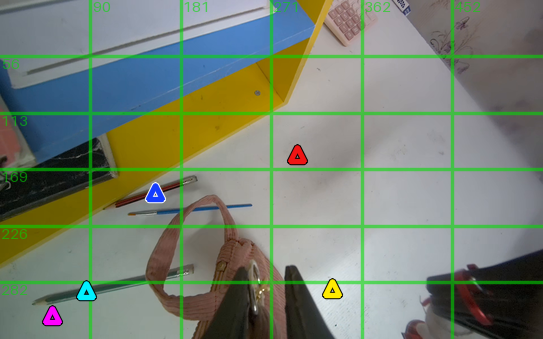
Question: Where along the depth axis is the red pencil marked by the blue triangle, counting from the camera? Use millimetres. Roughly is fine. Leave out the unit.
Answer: 258

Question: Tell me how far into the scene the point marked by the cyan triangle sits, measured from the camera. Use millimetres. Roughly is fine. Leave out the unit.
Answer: 223

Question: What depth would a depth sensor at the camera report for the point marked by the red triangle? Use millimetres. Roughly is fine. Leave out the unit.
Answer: 315

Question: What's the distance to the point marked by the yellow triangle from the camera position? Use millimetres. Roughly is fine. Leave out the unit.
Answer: 272

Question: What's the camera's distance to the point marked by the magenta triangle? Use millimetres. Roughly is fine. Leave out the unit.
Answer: 214

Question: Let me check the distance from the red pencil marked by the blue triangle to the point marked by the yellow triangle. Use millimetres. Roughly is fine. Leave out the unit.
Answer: 277

